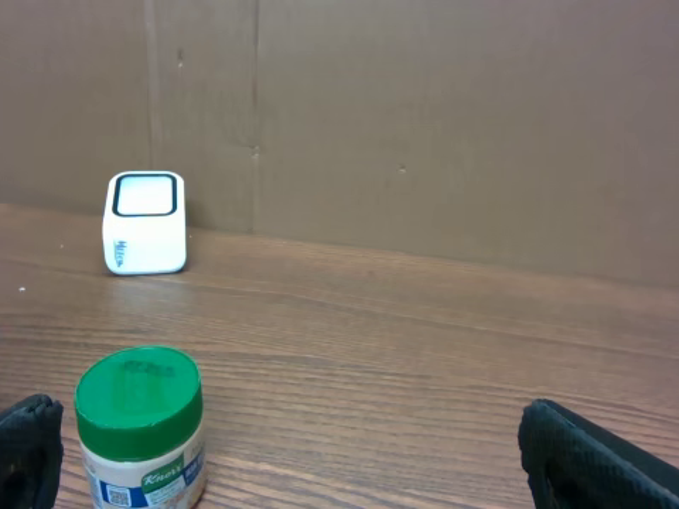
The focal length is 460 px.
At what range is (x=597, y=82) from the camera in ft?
1.75

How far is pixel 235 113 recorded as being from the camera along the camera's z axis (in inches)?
23.16

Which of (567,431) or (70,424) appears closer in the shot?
(567,431)

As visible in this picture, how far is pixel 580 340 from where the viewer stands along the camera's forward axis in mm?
489

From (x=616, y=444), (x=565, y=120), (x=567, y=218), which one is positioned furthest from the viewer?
(x=567, y=218)

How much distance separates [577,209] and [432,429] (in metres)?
0.38

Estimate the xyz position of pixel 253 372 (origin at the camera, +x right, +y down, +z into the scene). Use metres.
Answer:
(-0.073, 0.100, 0.385)

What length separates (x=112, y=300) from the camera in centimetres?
45.9

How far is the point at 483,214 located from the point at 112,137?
0.52 metres

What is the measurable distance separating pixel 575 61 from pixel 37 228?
0.70 m

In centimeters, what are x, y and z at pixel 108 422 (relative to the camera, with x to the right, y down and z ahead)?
(-11.3, 8.2, 21.5)

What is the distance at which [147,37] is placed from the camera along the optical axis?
1.840 ft

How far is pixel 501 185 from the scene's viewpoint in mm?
591

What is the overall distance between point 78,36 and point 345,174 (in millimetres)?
394

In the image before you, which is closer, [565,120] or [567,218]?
[565,120]

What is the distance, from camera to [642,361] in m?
0.47

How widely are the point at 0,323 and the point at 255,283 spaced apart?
0.833ft

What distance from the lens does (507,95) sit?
1.796 feet

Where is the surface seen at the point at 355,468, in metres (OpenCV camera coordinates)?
(0.010, 0.144, 0.310)

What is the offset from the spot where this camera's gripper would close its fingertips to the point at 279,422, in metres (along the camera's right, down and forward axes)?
(-0.037, 0.090, 0.244)

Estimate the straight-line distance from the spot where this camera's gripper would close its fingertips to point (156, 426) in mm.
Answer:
157

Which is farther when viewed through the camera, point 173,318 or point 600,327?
point 600,327

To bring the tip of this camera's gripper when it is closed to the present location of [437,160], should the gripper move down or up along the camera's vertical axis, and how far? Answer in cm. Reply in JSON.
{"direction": "up", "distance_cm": 15.2}

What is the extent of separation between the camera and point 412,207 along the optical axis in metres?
0.61

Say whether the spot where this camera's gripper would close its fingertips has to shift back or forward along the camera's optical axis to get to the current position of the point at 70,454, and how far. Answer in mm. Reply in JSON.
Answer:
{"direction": "forward", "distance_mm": 194}

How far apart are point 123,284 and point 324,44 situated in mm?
364

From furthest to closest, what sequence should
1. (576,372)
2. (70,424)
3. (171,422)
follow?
1. (576,372)
2. (70,424)
3. (171,422)
